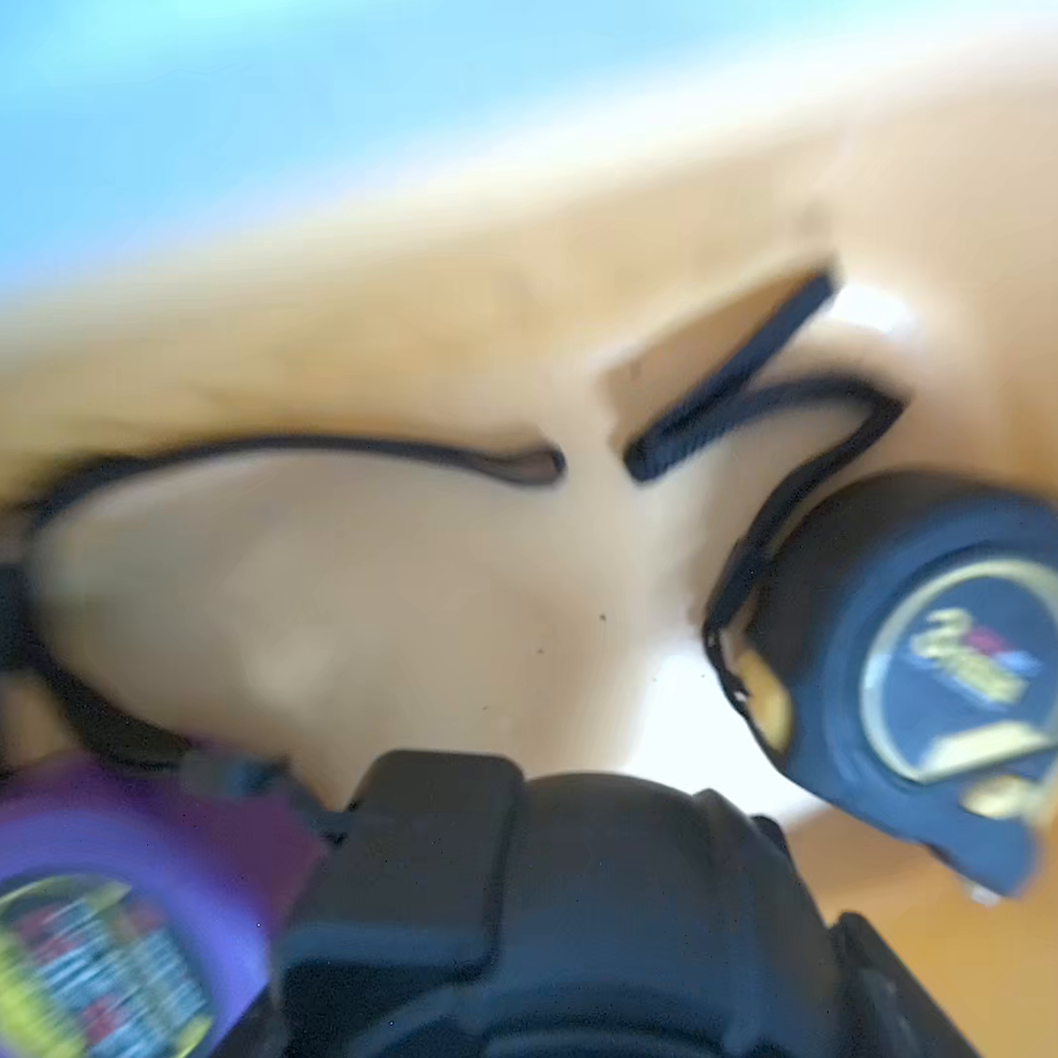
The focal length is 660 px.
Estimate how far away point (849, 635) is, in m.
0.109
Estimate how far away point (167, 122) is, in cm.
11.6
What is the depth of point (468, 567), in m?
0.135
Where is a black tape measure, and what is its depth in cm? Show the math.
Location: (917, 663)
Endpoints: (757, 737), (1000, 486)
Span in pixels = √((1000 − 757)² + (737 − 486)²) = 349 px
True span ≈ 5.7 cm
Distance = focal length × true span ÷ span in pixels = 660 × 5.7 ÷ 349 = 10.8 cm
